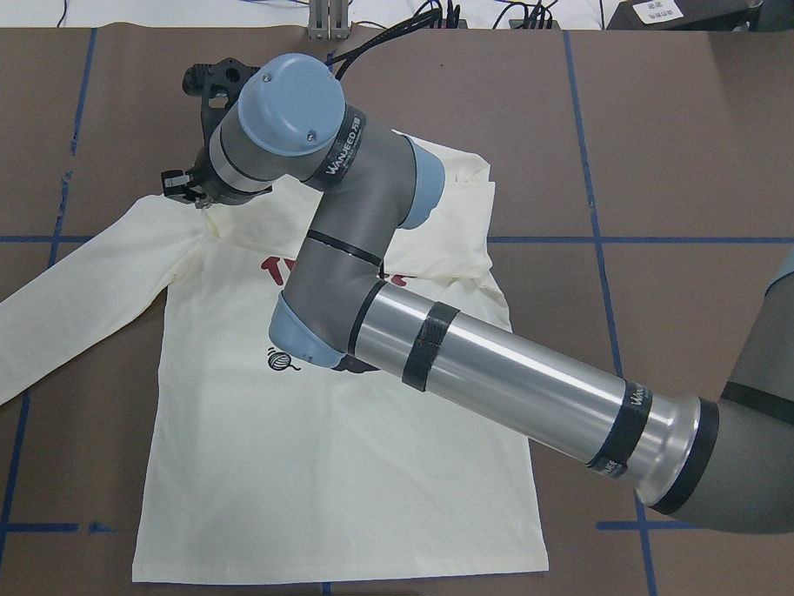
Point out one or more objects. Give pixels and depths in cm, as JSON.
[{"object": "aluminium frame post", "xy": [328, 20], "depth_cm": 99.3}, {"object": "black power adapter", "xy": [631, 15], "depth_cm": 112.5}]
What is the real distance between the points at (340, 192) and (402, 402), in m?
0.369
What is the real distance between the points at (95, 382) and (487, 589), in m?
0.570
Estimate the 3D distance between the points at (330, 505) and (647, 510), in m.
0.401
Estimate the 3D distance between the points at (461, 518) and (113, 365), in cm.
50.1
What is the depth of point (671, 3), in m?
1.130
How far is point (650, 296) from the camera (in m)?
0.871
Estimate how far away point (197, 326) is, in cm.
85.1
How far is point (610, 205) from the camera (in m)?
0.928
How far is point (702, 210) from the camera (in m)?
0.928
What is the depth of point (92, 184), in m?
0.930
